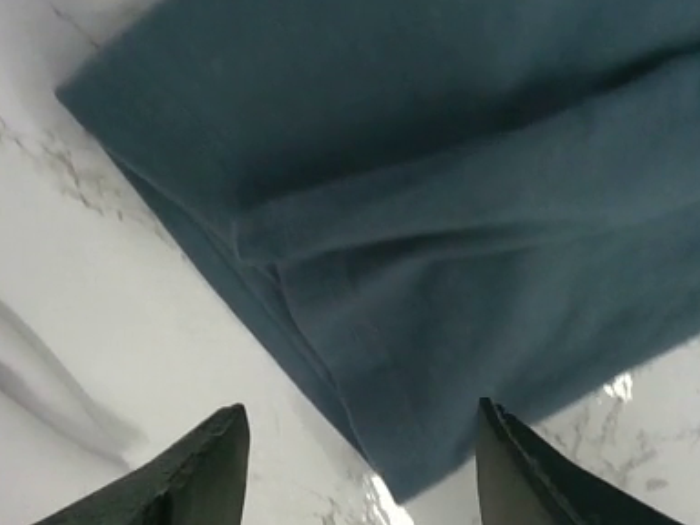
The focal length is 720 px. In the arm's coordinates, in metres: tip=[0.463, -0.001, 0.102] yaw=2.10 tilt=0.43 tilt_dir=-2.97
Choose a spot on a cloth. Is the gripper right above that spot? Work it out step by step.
Cloth: at (478, 143)
Spot straight below the gripper: (317, 267)
Gap right in the image ≈ 0.050 m
Gap up in the image ≈ 0.036 m
Image right, in the arm's axes = (cos(yaw), sin(yaw)) = (cos(2.10), sin(2.10)) = (-0.505, 0.863)
Image up, in the arm's axes = (-sin(yaw), cos(yaw)) = (-0.863, -0.505)
Move = gap right × image right + gap up × image up = 0.050 × (-0.505, 0.863) + 0.036 × (-0.863, -0.505) = (-0.056, 0.025) m
Target = tip + move = (0.463, -0.001) + (-0.056, 0.025) = (0.407, 0.024) m
Length of the move = √((-0.056)² + 0.025²) = 0.061 m
Lined up (within 0.02 m)? 0.061 ≥ 0.02, so no
